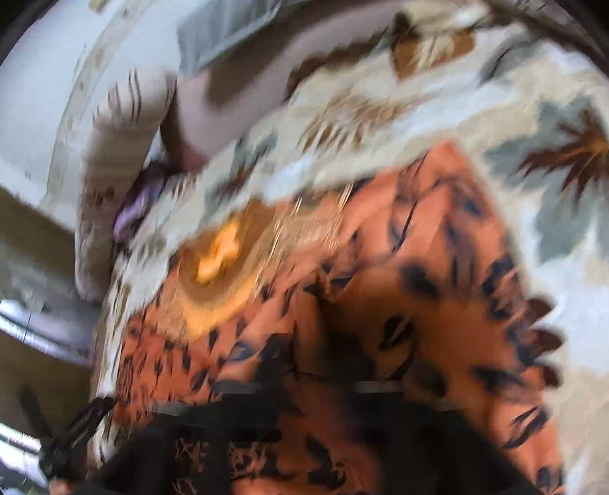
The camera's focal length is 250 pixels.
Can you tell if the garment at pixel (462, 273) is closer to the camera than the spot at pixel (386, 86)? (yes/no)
Yes
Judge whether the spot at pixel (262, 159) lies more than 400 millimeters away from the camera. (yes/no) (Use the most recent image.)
No
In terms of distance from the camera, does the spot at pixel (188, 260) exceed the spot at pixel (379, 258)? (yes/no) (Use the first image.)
Yes
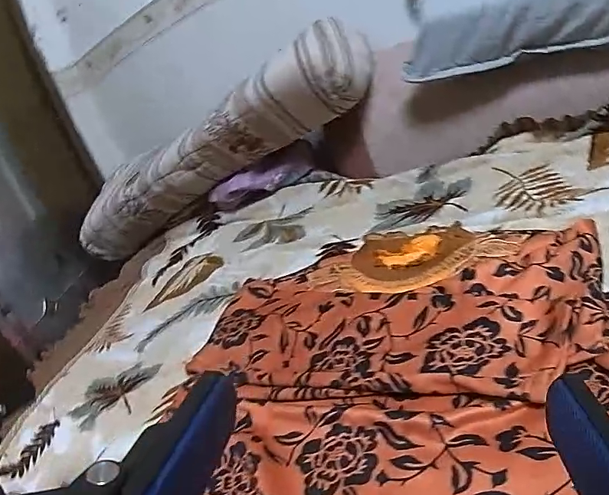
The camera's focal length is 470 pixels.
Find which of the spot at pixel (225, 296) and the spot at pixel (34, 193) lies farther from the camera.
Comparing the spot at pixel (34, 193) and the spot at pixel (225, 296), the more distant object is the spot at pixel (34, 193).
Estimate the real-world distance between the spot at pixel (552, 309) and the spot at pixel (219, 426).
The distance separating the spot at pixel (552, 309) and the spot at pixel (219, 426) is roughly 361 millimeters.
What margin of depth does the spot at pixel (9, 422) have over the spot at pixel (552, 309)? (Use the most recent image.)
The spot at pixel (9, 422) is more remote from the camera than the spot at pixel (552, 309) by 286 millimeters.
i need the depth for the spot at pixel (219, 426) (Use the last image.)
Relative to the camera, the spot at pixel (219, 426) sits at a depth of 107 millimeters.
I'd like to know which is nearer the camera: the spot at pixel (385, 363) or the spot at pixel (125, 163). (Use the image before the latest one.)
Of the spot at pixel (385, 363) and the spot at pixel (125, 163), the shallower in depth is the spot at pixel (385, 363).
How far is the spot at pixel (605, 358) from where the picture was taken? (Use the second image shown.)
The spot at pixel (605, 358) appears at a camera distance of 302 millimeters.
